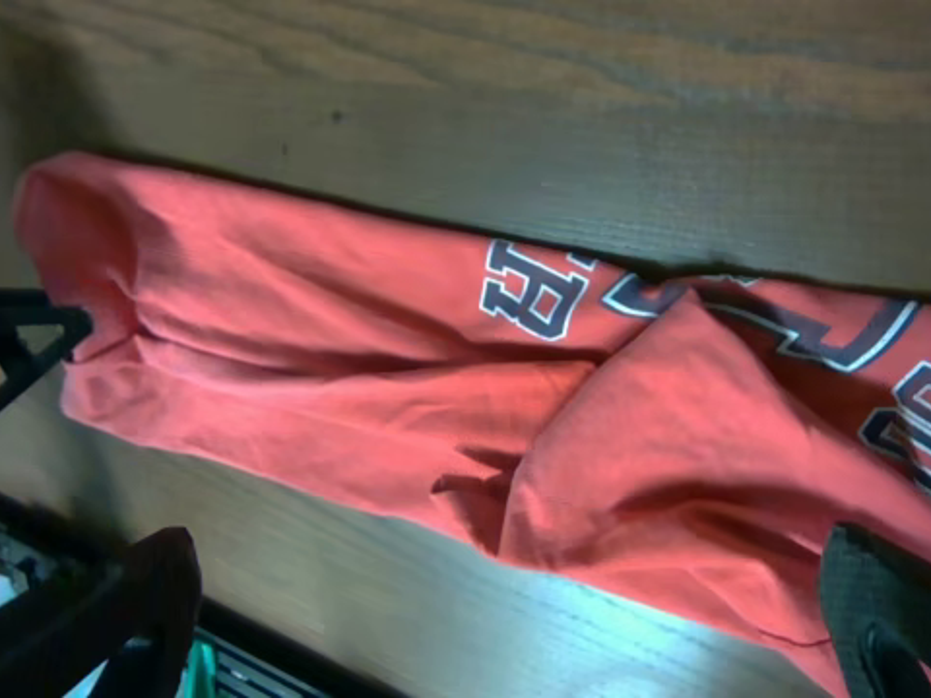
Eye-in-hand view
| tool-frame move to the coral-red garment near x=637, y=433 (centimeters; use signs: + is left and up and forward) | [-5, -7, 15] |
